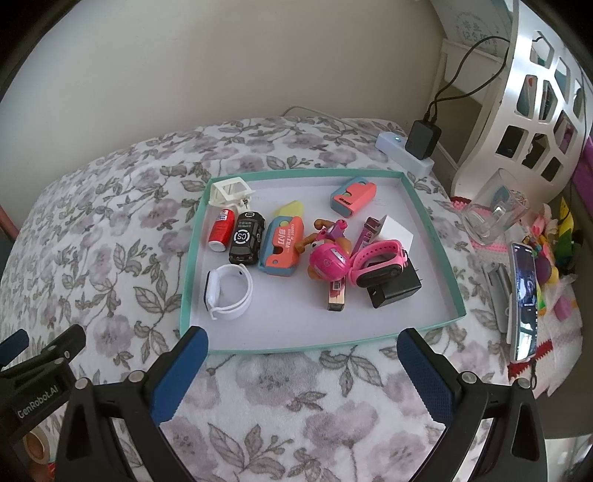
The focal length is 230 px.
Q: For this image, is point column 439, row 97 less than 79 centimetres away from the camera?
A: yes
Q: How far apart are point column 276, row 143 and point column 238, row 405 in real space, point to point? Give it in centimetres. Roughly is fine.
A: 42 centimetres
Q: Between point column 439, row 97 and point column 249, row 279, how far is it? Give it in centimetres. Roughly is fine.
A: 61 centimetres
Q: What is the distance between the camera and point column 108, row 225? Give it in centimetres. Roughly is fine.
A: 29 centimetres
